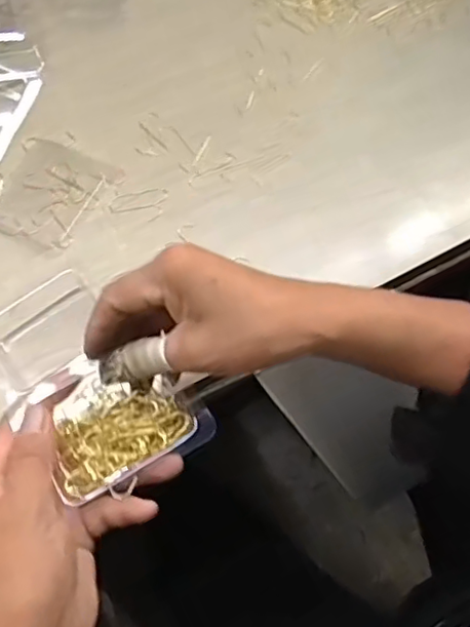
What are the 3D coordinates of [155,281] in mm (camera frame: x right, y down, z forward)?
(-40, -17, 313)

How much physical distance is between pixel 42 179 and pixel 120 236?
8.8cm

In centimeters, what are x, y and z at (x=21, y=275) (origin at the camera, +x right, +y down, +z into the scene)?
(-15.9, -3.0, 46.9)

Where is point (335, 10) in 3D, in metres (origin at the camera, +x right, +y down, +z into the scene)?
(0.091, -0.277, 0.541)

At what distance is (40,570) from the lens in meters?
0.28

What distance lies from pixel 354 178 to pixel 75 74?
26.1cm

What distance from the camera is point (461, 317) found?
12.86 inches

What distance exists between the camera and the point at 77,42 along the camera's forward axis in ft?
1.80

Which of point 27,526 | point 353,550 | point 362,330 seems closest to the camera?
point 27,526

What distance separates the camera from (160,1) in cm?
56.8

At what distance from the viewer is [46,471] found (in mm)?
312

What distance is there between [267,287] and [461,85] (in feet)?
1.05

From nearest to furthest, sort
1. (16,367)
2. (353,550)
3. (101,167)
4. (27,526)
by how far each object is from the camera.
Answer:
(27,526)
(16,367)
(101,167)
(353,550)

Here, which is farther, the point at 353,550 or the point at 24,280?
the point at 353,550

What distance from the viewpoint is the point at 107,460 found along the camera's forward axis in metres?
0.34

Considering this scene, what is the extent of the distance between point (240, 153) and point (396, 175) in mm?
127

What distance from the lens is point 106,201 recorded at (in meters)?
0.49

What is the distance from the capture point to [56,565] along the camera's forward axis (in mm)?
290

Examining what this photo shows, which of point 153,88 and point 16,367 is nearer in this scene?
point 16,367

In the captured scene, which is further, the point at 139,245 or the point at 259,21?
the point at 259,21

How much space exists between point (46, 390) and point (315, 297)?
0.506 ft

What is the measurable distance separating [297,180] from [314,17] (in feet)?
0.57

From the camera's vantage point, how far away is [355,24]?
1.755 feet
